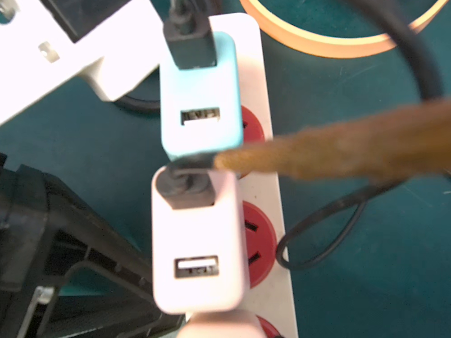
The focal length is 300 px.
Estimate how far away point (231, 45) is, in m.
0.09
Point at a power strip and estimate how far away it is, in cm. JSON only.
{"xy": [268, 299], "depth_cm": 15.2}
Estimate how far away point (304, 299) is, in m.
0.16
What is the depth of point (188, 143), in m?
0.09
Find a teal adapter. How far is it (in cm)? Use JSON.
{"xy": [199, 94], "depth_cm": 8.8}
